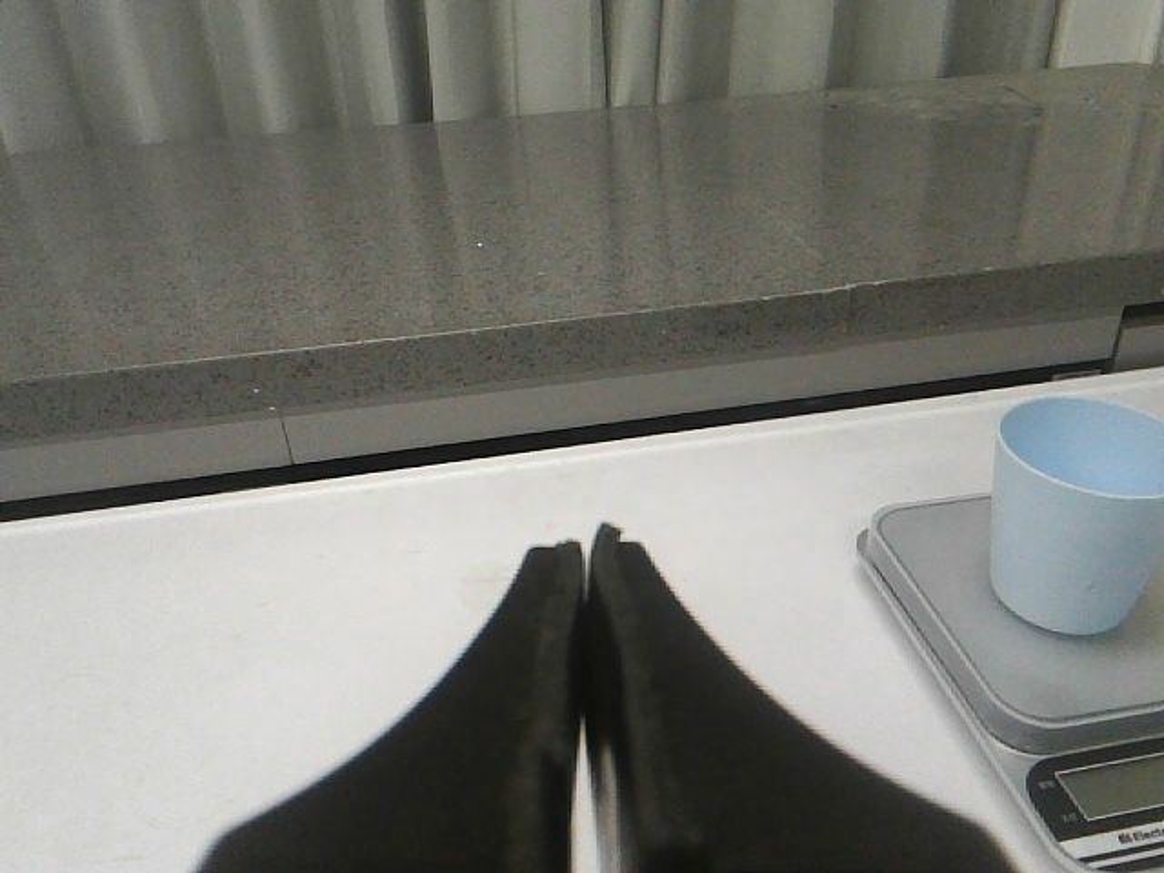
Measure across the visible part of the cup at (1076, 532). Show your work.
True span ≈ 10.2 cm
Endpoints: (1076, 397), (1076, 633)
Span in the image = 633 - 397 = 236 px
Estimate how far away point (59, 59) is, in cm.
100.2
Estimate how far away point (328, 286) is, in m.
0.62
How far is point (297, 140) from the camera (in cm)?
102.4
